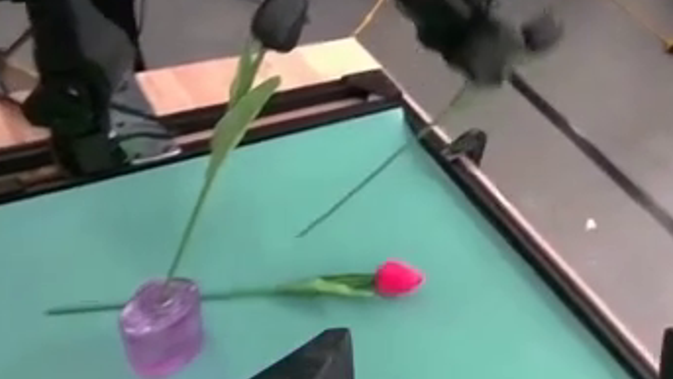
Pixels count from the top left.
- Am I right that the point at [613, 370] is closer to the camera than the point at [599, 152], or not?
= yes
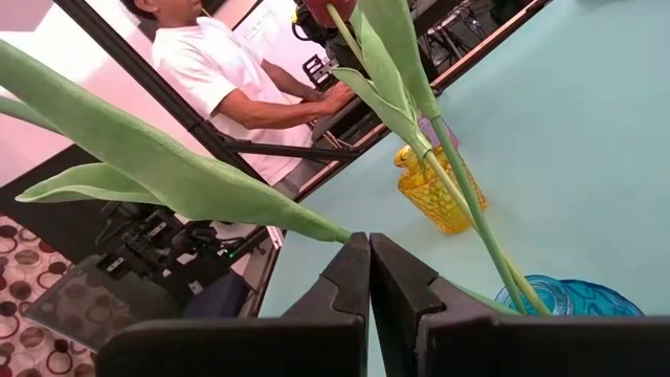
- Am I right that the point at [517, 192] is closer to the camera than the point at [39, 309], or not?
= yes
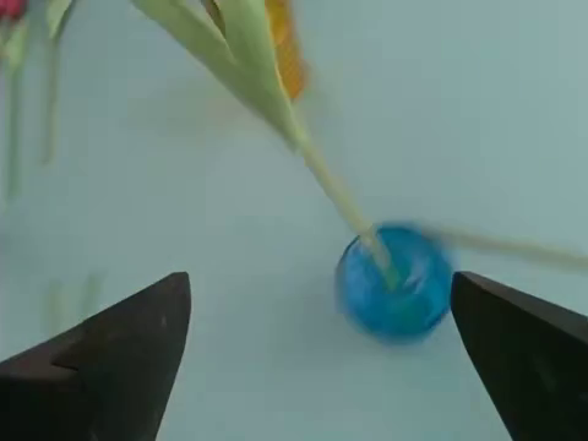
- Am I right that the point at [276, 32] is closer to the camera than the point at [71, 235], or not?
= yes
